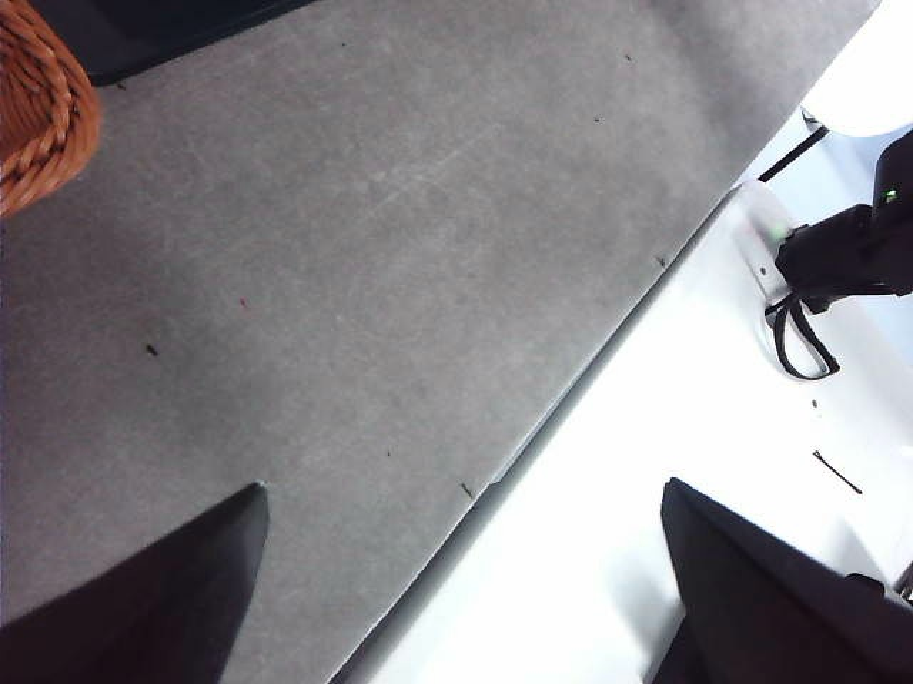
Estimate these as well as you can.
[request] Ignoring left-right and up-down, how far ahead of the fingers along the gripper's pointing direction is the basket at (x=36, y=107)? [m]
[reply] 0.129 m forward.
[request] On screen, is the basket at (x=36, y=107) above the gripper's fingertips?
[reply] Yes.
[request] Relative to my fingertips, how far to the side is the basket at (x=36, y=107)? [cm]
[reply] About 14.7 cm to the left, I think.
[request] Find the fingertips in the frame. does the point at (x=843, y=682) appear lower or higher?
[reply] In the frame, the point at (x=843, y=682) appears lower than the fingertips.
